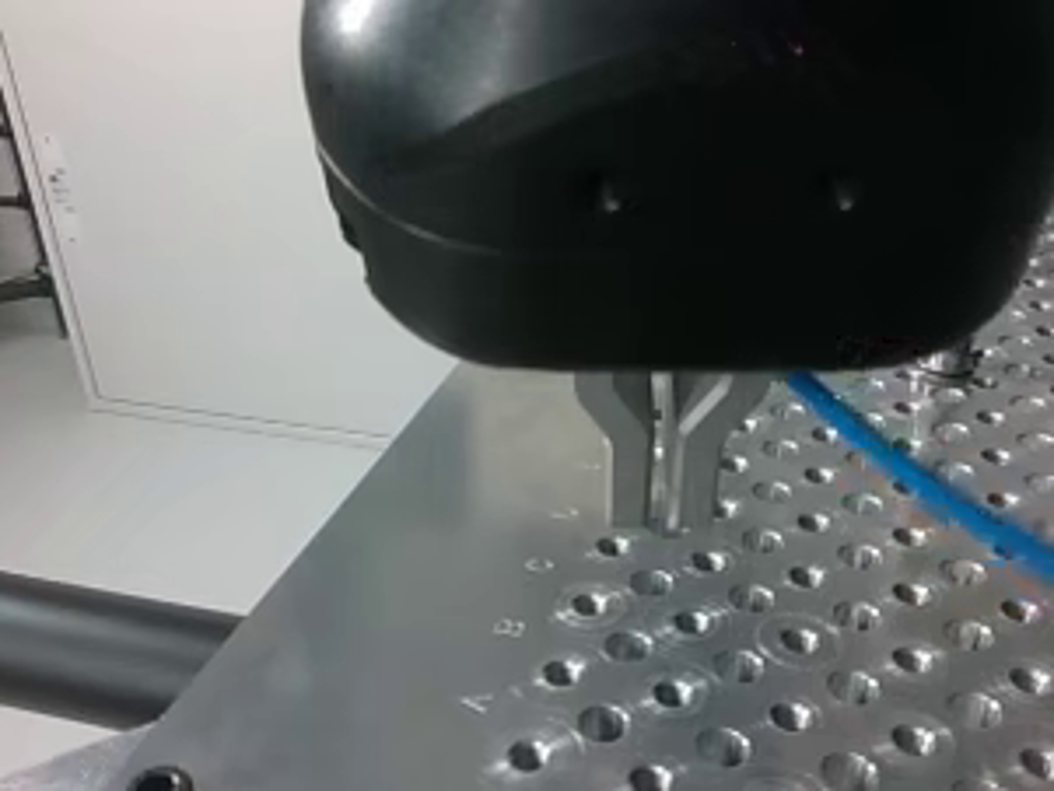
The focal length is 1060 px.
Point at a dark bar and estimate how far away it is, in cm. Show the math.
Pixel: (54, 649)
Edges: (10, 704), (34, 577)
Apparent size = √((34 − 10)² + (704 − 577)²) = 129 px
Physical size ≈ 3.0 cm
Depth = focal length × physical size / apparent size = 1060 × 3.0 / 129 = 24.7 cm
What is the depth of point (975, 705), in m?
0.185
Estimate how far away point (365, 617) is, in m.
0.203
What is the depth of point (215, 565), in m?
1.305
